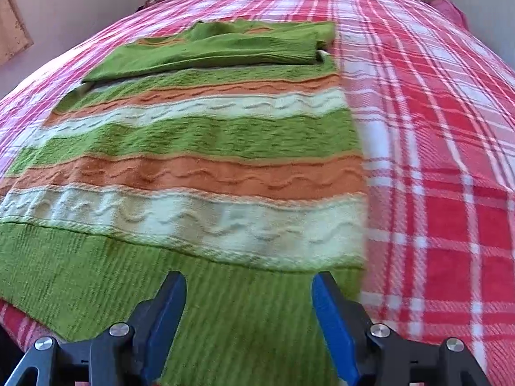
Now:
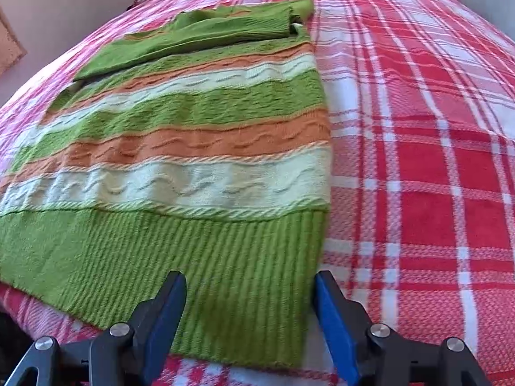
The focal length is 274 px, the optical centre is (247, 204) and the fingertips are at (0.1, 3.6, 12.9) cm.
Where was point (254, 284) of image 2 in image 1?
[291, 336]
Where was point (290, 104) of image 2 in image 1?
[324, 145]
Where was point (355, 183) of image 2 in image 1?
[386, 237]
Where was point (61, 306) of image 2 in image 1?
[72, 339]
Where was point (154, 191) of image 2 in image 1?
[180, 228]
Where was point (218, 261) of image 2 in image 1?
[252, 311]
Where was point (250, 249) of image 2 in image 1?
[286, 301]
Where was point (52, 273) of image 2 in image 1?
[59, 300]
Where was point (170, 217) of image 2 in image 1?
[198, 258]
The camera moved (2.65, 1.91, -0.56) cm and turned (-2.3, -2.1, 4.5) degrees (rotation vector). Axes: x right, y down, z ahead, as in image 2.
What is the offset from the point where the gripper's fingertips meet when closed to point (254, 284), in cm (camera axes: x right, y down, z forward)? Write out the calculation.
Match in image 1: (291, 336)
Lens distortion: too large to triangulate
Depth by eye ≈ 12.6 cm
Right of the camera = (x − centre x) × depth ÷ focal length = (254 − 247) × 12.6 ÷ 274 = 0.3 cm
Down from the camera = (y − centre y) × depth ÷ focal length = (284 − 204) × 12.6 ÷ 274 = 3.7 cm
From the fingertips = (right, down, depth) − fingertips = (0.3, 3.7, 12.6) − (0.1, 3.6, 12.9) = (0.2, 0.1, -0.3) cm
Would closing now pinch that exact spot? yes
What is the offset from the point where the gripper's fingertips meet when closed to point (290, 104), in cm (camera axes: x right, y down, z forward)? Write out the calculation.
Match in image 1: (324, 145)
Lens distortion: small
With the camera's turn undone = (324, 145) rotated by (2.3, 2.1, -4.5) degrees = (330, 126)
Parallax in x = 330 − 290 = 40 px
Pixels from centre = 330 − 247 = 83 px
Depth = (focal length × move right − pixels from centre × move ahead) ÷ parallax = (274 × 2.65 − 83 × (-0.56)) ÷ 40 = (726.1 − (-46.48)) ÷ 40 = 772.58 ÷ 40 = 19.3 cm
Right of the camera ≈ 3.2 cm
Down from the camera ≈ -7.5 cm
From the fingertips = (right, down, depth) − fingertips = (3.2, -7.5, 19.3) − (0.1, 3.6, 12.9) = (3.1, -11.1, 6.4) cm
Would closing now pinch that exact spot? no
